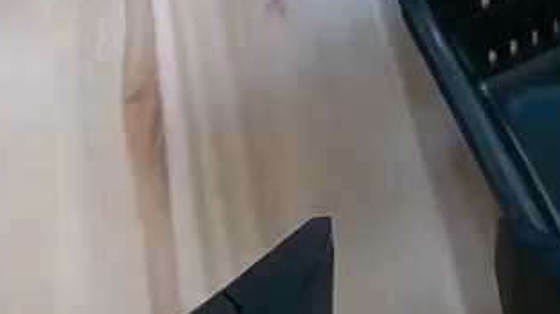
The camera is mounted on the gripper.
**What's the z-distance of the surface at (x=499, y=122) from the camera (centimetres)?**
17.8 centimetres

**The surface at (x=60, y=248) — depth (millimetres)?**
220 millimetres

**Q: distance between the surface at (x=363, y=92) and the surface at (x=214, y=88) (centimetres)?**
5.7 centimetres

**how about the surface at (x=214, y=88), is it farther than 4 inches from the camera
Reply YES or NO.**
YES

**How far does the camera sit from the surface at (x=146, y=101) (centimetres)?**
23.0 centimetres

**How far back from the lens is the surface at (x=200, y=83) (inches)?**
8.8 inches

